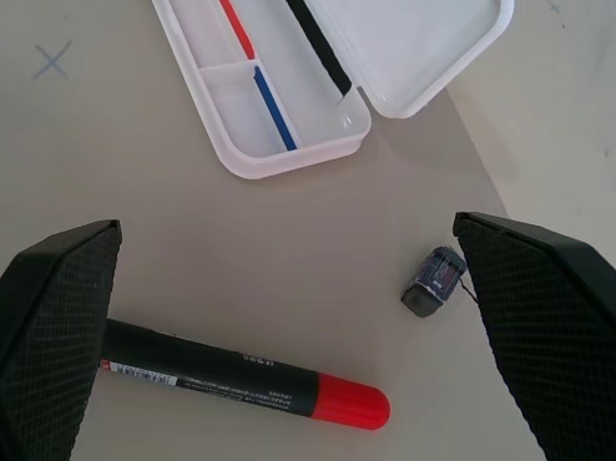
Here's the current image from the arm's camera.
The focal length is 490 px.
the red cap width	1.5 cm.
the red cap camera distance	19.1 cm.
